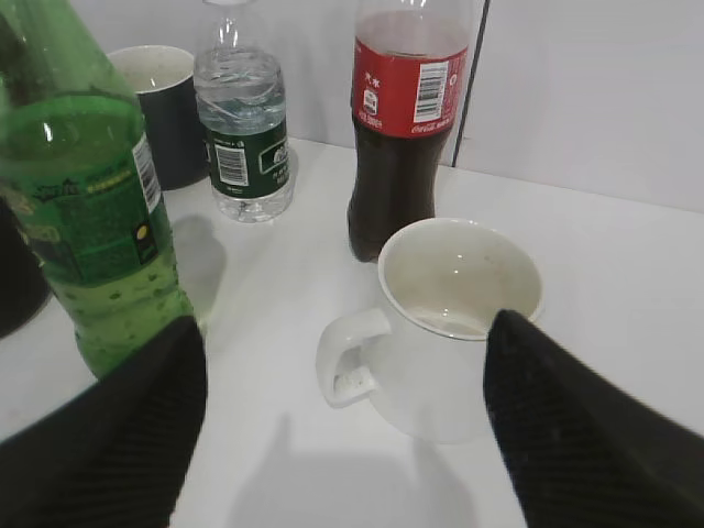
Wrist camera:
How do the spot at x=315, y=289 and the spot at x=290, y=77 compare, which is closer to the camera? Format: JSON
Answer:
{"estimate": "spot at x=315, y=289"}
Measure the straight-line distance from the spot at x=309, y=150 to the spot at x=474, y=307. Use m. Format: JSON
Answer:
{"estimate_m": 0.249}
Ranking the spot at x=518, y=306 and the sprite by distance from the camera, which comes out farther? Format: JSON
Answer:
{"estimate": "spot at x=518, y=306"}
